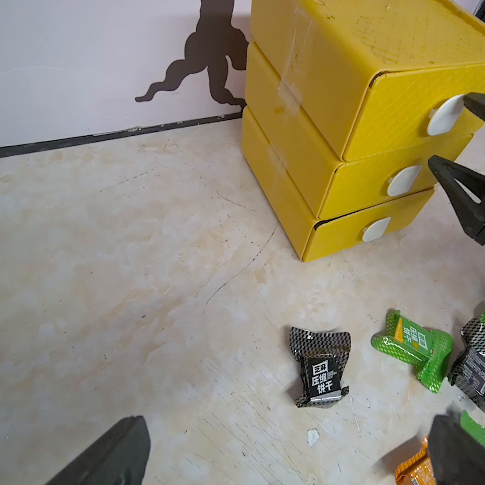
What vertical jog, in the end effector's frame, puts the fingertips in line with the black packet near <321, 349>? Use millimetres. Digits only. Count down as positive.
137
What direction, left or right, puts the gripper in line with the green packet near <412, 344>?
right
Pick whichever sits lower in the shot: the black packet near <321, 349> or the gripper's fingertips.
the gripper's fingertips
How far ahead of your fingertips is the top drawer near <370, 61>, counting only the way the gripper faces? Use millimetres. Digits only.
181
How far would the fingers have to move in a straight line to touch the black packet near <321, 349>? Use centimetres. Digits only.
23.6
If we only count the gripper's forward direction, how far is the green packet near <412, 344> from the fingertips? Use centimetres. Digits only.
19.6
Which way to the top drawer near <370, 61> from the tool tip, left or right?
right
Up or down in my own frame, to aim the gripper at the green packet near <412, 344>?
down
